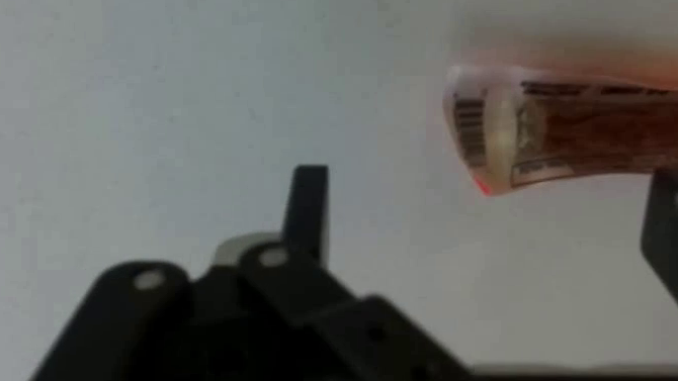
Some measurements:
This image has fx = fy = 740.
What's the length of the vector from the spot at pixel [569, 37] to the spot at pixel [67, 366], in millimetres?

151 mm

What depth does the camera see the spot at pixel [569, 37] at, in millimetres?

195 mm

what depth is the spot at pixel [180, 21] at
Give it in millimetres.

158 mm

Camera distance of the spot at pixel [269, 49], in millimetres?

168 mm

Could you estimate how far the spot at pixel [409, 183] is from the camera, in millimetres?

203 mm

Looking at this photo, is the spot at pixel [1, 165] or the spot at pixel [67, 366] farther from where the picture was taken?

The spot at pixel [1, 165]

